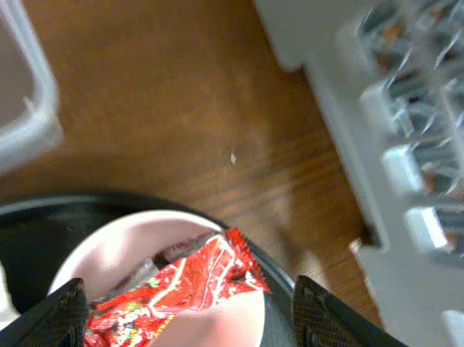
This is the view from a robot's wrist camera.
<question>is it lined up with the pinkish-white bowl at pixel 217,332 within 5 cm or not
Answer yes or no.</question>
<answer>No.</answer>
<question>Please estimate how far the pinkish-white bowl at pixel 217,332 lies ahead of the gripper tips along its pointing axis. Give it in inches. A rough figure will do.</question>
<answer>Approximately 3 in.</answer>
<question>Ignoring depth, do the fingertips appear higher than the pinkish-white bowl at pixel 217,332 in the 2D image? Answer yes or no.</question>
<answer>Yes.</answer>
